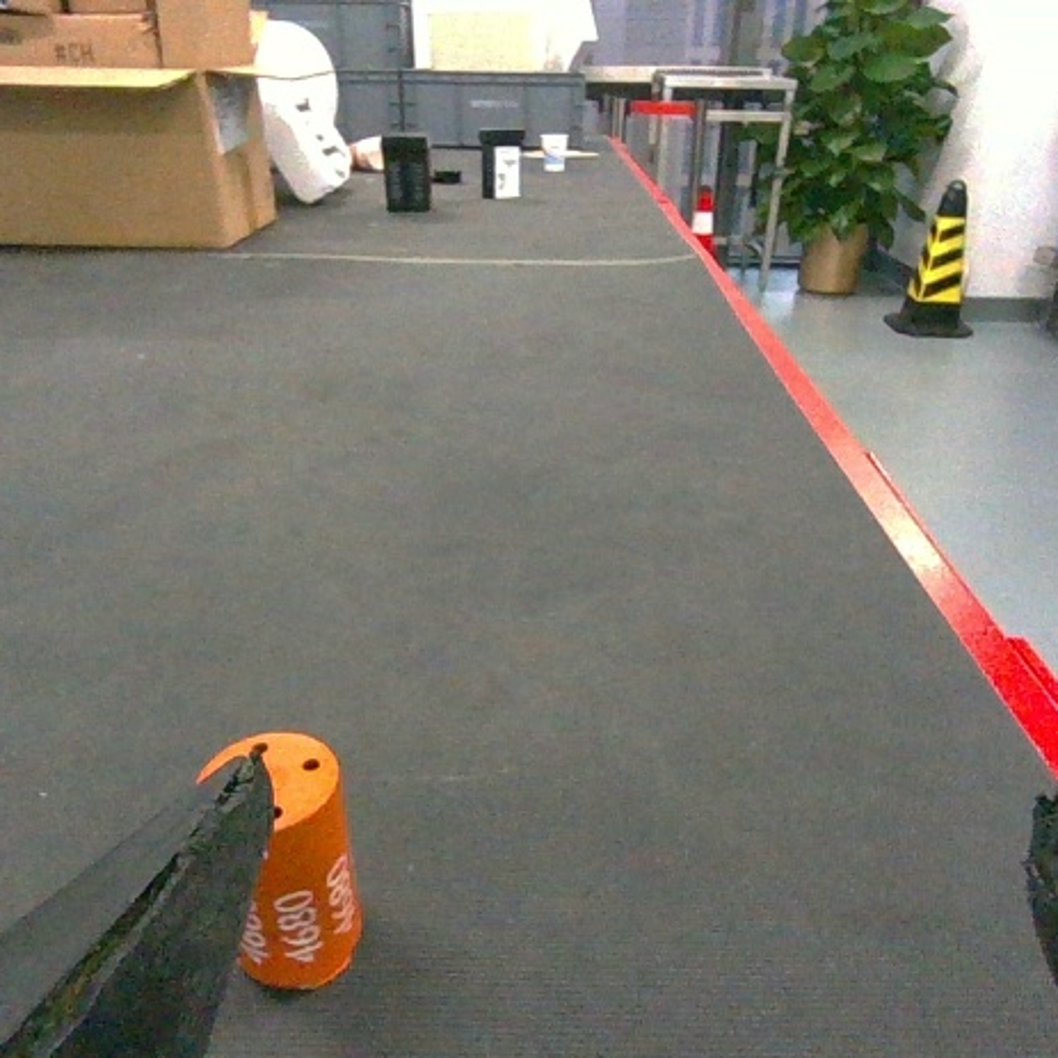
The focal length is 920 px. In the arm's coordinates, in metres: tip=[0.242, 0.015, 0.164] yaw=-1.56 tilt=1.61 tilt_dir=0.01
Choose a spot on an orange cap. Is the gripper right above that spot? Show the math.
Orange cap: pixel (302, 926)
Spot straight below the gripper: below the image
Gap right in the image ≈ -0.088 m
Gap up in the image ≈ 0.128 m
Image right, in the arm's axes = (cos(yaw), sin(yaw)) = (cos(-1.56), sin(-1.56)) = (0.011, -1.000)
Image up, in the arm's axes = (-sin(yaw), cos(yaw)) = (1.000, 0.011)
Move = gap right * image right + gap up * image up = -0.088 * (0.011, -1.000) + 0.128 * (1.000, 0.011) = (0.127, 0.089) m
Target = tip + move = (0.242, 0.015) + (0.127, 0.089) = (0.369, 0.104) m
Length of the move = sqrt(0.127^2 + 0.089^2) = 0.155 m
Lined up (within 0.02 m)? 0.155 >= 0.02, so no
